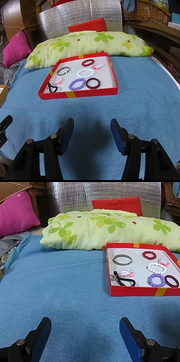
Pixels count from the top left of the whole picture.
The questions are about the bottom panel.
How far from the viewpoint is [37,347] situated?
0.213 ft

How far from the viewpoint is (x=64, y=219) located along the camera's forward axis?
521 mm

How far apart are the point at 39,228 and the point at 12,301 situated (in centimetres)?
66.1

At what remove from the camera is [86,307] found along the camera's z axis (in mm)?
246

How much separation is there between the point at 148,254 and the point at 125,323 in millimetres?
396

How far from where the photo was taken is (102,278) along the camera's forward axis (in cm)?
32.5

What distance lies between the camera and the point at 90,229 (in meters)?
0.46

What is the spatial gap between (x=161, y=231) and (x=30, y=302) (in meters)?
0.55

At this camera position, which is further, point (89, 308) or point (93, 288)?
point (93, 288)

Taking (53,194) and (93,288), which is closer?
(93,288)

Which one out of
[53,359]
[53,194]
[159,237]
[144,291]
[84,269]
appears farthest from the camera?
[53,194]

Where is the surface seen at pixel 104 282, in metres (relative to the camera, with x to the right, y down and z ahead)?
(0.039, 0.027, 0.310)

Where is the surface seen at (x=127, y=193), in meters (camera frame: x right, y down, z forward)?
(0.328, -0.706, 0.824)

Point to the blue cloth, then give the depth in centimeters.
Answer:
(65,295), 28.2 centimeters

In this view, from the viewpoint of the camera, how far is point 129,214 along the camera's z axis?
0.70 m

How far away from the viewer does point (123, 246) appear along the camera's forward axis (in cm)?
46.1

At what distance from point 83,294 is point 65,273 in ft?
0.37

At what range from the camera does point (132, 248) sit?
18.03 inches
